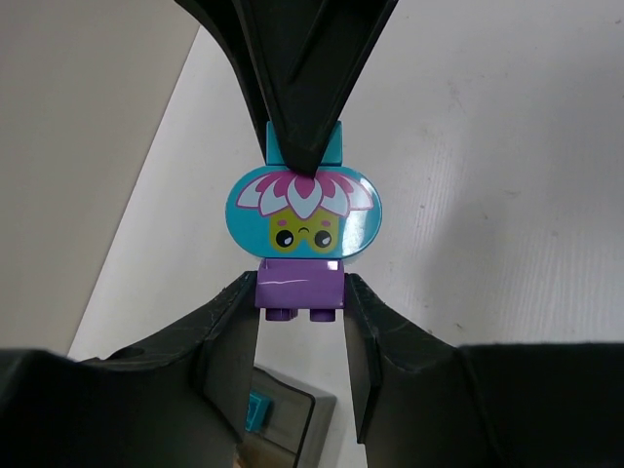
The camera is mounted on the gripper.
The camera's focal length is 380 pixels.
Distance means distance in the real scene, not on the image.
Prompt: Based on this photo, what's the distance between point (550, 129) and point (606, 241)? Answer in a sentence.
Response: As the crow flies, point (550, 129) to point (606, 241) is 122 mm.

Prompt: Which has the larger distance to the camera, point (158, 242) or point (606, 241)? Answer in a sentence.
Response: Of point (158, 242) and point (606, 241), the more remote from the camera is point (158, 242).

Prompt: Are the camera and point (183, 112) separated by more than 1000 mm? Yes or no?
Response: no

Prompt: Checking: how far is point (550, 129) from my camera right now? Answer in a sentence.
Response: Measured from the camera, point (550, 129) is 372 mm away.

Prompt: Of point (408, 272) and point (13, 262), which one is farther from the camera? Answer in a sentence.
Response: Of the pair point (13, 262) and point (408, 272), the one farther out is point (13, 262).

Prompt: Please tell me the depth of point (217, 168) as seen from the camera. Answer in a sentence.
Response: Relative to the camera, point (217, 168) sits at a depth of 544 mm.

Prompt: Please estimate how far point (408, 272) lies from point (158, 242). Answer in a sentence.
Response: Measured point to point, point (408, 272) and point (158, 242) are 358 mm apart.

